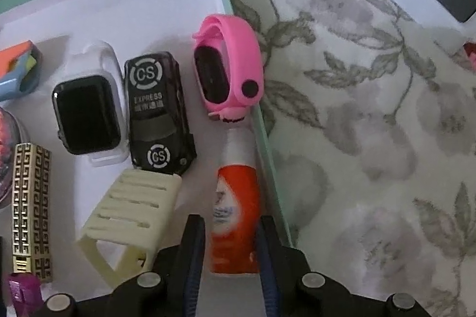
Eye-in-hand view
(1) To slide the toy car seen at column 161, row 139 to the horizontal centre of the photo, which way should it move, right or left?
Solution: Right
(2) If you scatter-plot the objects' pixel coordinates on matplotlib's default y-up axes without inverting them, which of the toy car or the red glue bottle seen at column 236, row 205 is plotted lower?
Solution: The toy car
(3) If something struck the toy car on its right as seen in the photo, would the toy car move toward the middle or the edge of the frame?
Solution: The edge
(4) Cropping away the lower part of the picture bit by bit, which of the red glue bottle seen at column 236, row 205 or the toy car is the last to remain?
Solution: The toy car
